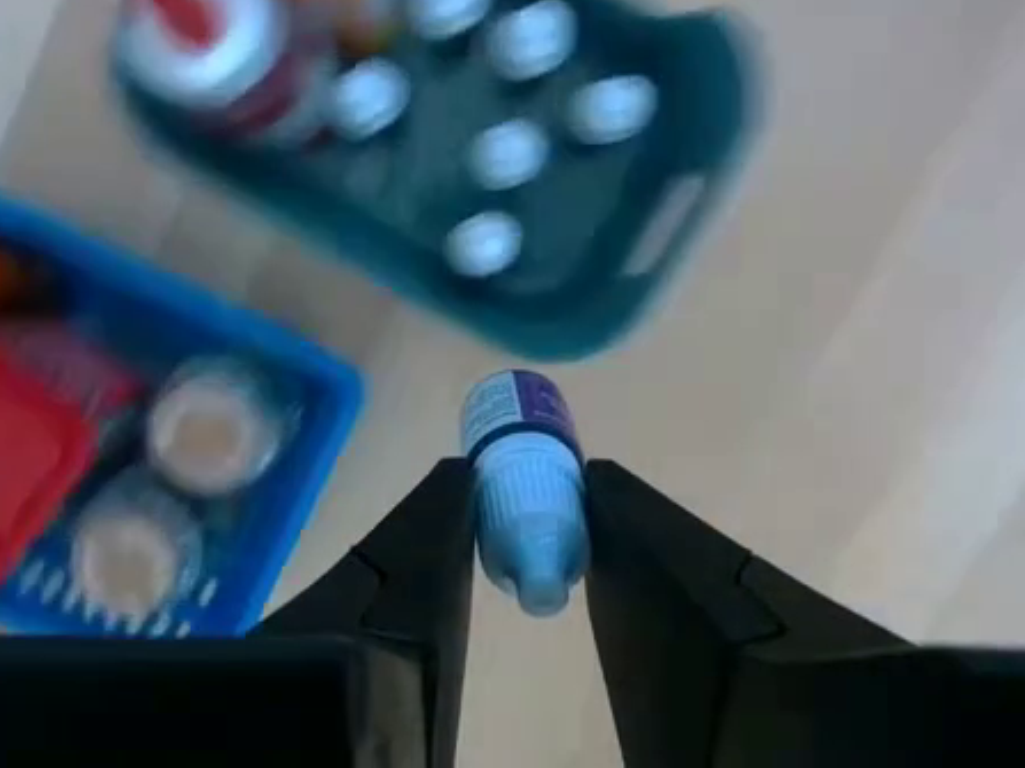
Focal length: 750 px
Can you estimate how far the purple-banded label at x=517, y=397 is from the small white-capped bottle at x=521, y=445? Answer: approx. 0.5 in
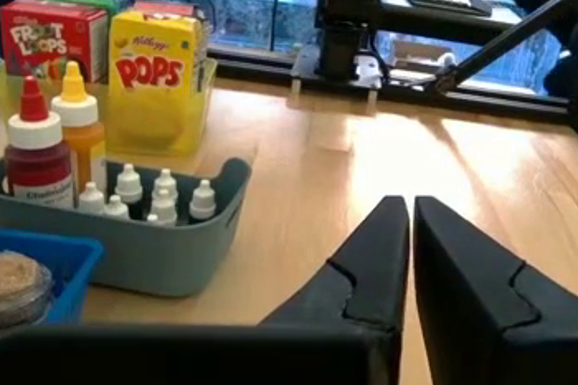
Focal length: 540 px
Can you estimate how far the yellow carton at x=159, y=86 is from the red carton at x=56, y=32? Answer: approx. 3.7 in
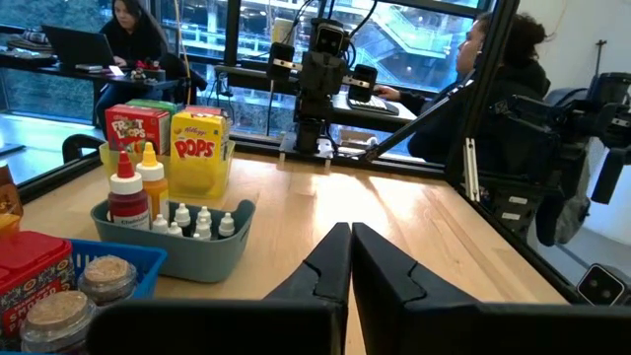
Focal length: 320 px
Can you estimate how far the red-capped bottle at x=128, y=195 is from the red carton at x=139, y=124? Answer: approx. 7.4 in
